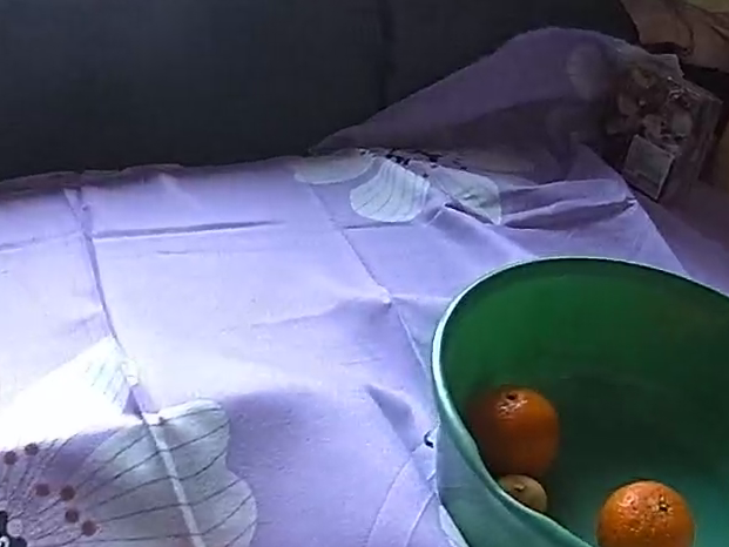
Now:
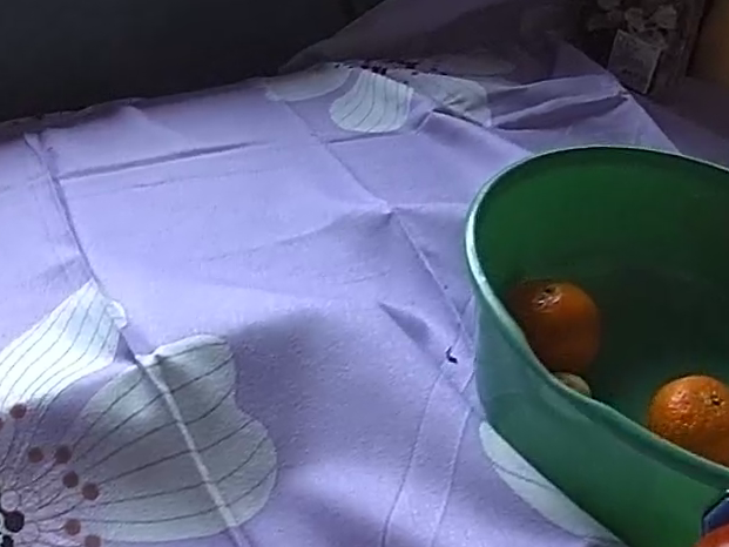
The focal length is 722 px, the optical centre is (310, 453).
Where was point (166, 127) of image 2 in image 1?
[196, 198]
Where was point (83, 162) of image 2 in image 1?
[115, 224]
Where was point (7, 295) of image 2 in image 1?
[33, 342]
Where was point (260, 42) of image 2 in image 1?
[293, 123]
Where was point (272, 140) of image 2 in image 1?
[293, 221]
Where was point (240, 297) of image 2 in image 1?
[241, 369]
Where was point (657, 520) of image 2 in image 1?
out of view
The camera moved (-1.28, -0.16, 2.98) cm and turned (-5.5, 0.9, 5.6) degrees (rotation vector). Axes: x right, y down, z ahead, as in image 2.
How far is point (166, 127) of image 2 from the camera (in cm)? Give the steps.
Match in image 1: (196, 198)
Lens distortion: too large to triangulate
Estimated depth ~ 45.3 cm
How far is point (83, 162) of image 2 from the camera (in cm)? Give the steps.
Match in image 1: (115, 224)
Lens distortion: too large to triangulate
Estimated depth ~ 42.3 cm
